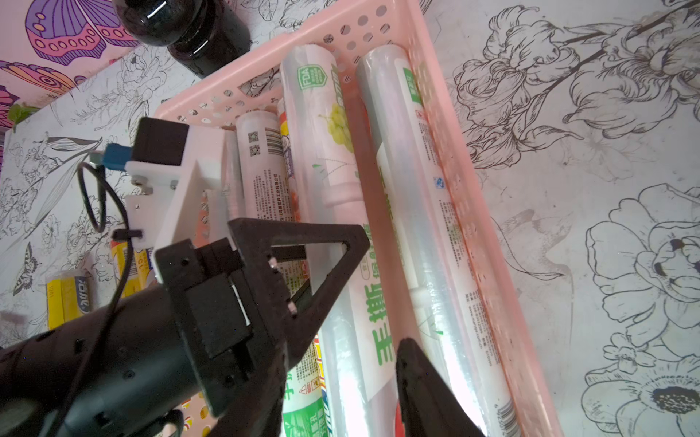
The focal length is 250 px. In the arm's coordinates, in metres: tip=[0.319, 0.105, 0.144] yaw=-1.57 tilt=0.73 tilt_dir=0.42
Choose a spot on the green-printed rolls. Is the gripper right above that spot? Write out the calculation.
Green-printed rolls: at (375, 302)
Going straight down, the gripper lands at: (378, 322)
Offset right in the picture: about -0.002 m
Offset up in the picture: about 0.010 m
Picture right, in the arm's axes = (cos(yaw), sin(yaw)) = (cos(-1.57), sin(-1.57)) = (0.001, -1.000)
Picture up, in the arm's axes = (-sin(yaw), cos(yaw)) = (1.000, 0.001)
Move = offset right * picture right + offset up * picture up = -0.002 * (0.001, -1.000) + 0.010 * (1.000, 0.001) = (0.010, 0.002) m
Target = tip + move = (0.319, 0.105) + (0.010, 0.002) = (0.329, 0.107) m
Distance to move = sqrt(0.010^2 + 0.002^2) = 0.010 m
Lined up (within 0.02 m)? 0.010 < 0.02, so yes
